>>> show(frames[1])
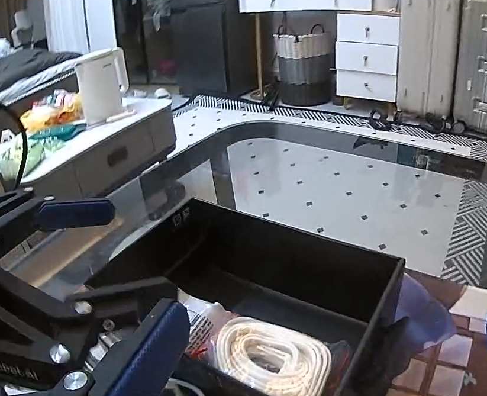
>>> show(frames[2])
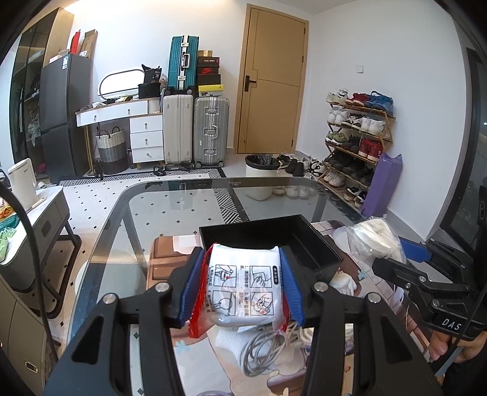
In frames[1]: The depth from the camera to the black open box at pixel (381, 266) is 213 millimetres.
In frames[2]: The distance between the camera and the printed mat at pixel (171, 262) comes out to 285 millimetres.
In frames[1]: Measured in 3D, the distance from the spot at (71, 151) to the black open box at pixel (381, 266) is 959 millimetres.
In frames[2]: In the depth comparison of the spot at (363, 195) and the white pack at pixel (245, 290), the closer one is the white pack at pixel (245, 290).
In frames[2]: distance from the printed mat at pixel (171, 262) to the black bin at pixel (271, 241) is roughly 172 millimetres
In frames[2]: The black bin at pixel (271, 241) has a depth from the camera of 303 millimetres.
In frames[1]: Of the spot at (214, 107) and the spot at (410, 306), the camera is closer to the spot at (410, 306).
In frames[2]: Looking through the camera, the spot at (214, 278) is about 99 millimetres away.
